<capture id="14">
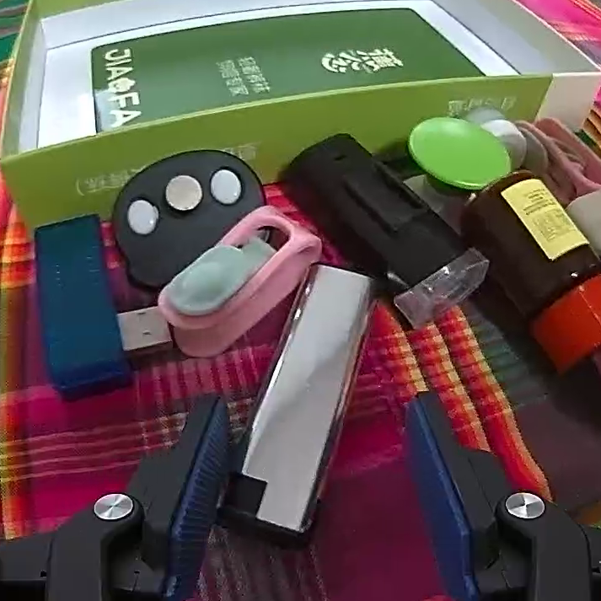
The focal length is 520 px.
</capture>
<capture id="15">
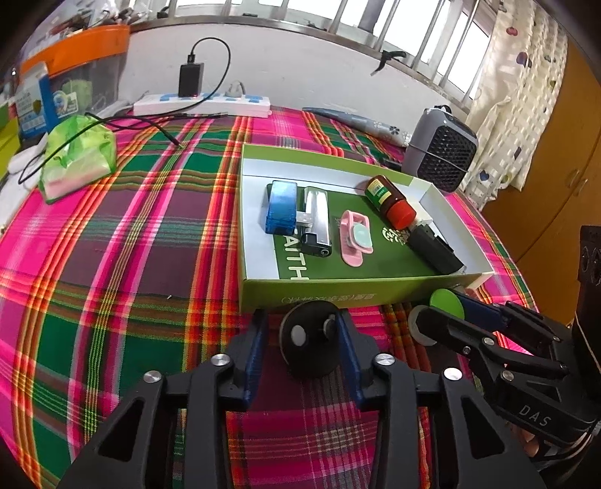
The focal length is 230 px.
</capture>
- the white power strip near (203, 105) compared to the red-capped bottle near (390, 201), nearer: the red-capped bottle
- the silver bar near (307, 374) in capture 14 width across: 2.1cm
